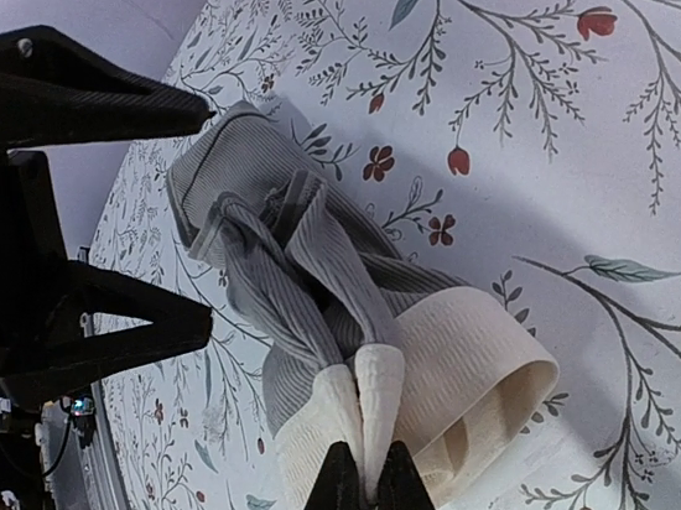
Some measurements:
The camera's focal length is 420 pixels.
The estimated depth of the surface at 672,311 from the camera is 0.088 meters.
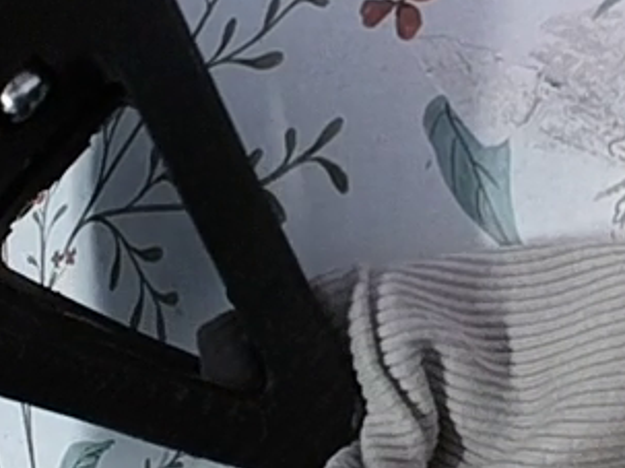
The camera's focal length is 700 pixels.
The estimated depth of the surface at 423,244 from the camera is 0.111 meters.
